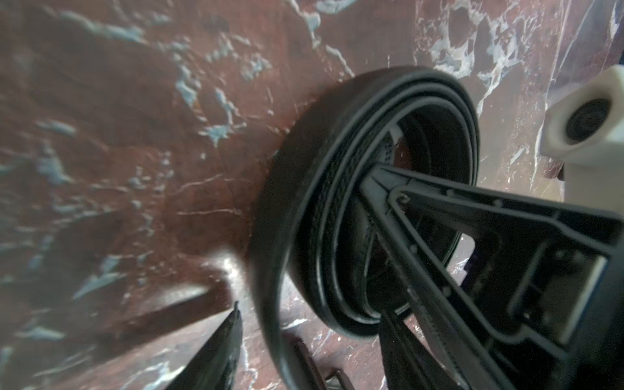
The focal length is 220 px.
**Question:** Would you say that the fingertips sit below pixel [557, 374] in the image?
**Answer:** No.

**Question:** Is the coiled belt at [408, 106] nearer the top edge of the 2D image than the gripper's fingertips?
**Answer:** Yes.

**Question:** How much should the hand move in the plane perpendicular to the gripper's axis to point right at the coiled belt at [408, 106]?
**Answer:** Just 4.0 centimeters to the right and 7.8 centimeters up.

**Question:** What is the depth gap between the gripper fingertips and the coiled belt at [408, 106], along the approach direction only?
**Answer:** The coiled belt at [408, 106] is 3.3 centimeters ahead.

